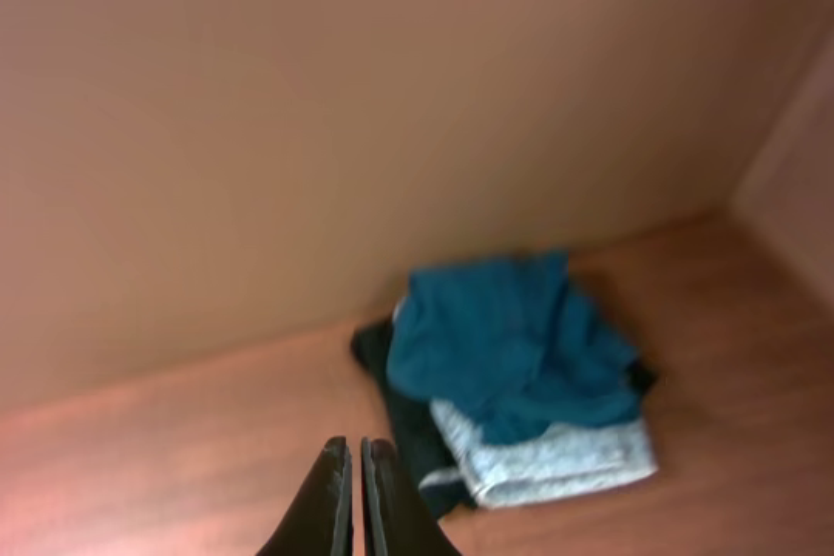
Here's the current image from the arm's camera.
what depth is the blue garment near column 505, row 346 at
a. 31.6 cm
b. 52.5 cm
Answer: b
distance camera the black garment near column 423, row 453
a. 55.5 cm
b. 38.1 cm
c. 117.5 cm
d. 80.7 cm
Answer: a
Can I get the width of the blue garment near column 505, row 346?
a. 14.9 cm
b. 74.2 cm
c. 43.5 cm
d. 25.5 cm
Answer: d
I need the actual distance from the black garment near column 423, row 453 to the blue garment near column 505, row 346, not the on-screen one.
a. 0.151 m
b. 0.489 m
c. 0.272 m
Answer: a
